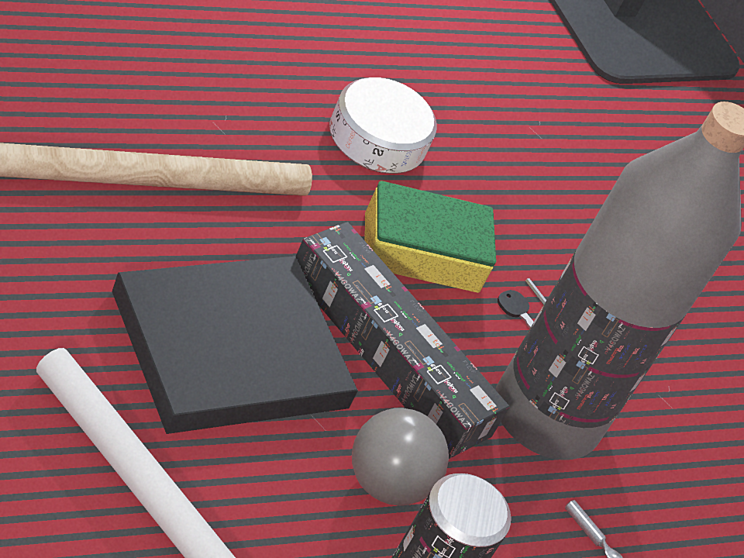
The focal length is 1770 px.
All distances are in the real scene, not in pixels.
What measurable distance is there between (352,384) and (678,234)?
0.868ft

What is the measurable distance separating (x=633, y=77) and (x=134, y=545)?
73.1 centimetres

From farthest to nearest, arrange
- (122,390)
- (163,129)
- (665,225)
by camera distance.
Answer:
1. (163,129)
2. (122,390)
3. (665,225)

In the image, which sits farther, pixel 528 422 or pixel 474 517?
pixel 528 422

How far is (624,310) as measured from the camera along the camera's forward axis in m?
1.190

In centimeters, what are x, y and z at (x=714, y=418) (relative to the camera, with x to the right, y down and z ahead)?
(26.9, 10.9, 138.7)

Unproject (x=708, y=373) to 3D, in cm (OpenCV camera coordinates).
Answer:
(27.0, 7.6, 141.9)

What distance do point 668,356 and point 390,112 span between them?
0.985ft

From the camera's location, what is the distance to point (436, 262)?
1369 mm

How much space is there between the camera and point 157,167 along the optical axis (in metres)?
1.343

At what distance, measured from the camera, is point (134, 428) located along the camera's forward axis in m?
1.203

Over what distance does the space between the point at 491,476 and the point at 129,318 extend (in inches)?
11.16

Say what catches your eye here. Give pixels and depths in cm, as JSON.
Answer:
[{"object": "box", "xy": [399, 338], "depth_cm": 128.3}, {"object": "ball", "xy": [399, 456], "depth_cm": 118.3}]

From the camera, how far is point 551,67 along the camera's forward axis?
1.625 m

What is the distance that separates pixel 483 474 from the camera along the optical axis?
1.274 m

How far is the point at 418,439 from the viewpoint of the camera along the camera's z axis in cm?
118.8

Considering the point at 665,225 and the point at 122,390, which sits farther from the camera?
the point at 122,390

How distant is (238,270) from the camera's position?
130.0cm
